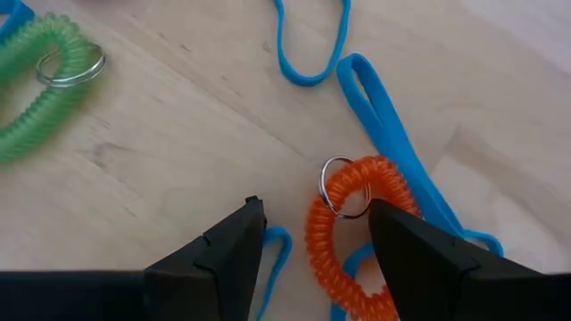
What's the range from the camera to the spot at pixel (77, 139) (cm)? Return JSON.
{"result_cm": 10.0}
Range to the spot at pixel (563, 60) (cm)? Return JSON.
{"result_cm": 11.7}
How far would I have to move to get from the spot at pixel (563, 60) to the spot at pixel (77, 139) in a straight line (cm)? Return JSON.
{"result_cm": 19.1}
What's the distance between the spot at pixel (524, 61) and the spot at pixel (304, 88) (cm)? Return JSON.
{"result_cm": 9.1}
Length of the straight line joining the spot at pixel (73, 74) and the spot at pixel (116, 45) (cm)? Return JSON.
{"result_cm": 1.8}
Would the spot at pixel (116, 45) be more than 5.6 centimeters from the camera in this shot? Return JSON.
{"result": true}
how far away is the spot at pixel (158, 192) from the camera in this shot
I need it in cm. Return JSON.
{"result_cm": 10.0}
